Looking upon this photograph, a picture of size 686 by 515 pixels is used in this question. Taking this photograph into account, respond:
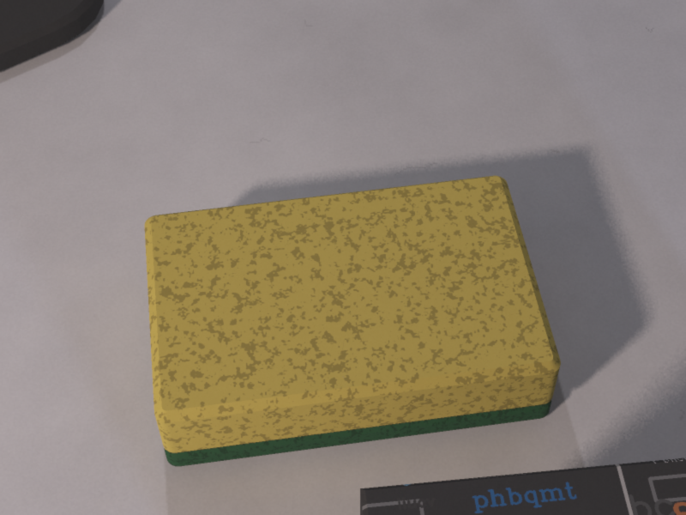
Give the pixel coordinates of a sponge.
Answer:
(344, 320)

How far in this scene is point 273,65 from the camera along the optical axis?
0.38m

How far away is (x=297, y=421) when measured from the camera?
0.924ft

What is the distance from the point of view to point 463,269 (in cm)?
29.7

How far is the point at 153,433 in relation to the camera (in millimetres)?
298

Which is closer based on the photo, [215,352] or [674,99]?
[215,352]

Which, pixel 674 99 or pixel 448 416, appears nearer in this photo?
pixel 448 416

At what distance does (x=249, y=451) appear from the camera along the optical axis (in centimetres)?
29.0

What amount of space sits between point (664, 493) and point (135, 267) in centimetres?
17.6

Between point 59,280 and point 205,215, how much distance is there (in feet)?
0.16

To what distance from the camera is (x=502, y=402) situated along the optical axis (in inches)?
11.35

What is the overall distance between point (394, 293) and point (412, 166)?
68 millimetres

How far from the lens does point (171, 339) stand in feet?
0.94

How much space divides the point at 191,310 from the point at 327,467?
5.1 centimetres

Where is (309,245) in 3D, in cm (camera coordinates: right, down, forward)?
(-0.8, -0.3, 30.2)

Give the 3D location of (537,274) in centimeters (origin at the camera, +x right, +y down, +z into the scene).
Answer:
(5.3, 0.5, 32.6)

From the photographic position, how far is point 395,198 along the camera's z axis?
31.1 centimetres

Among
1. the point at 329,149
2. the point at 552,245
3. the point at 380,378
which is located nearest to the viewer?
the point at 380,378
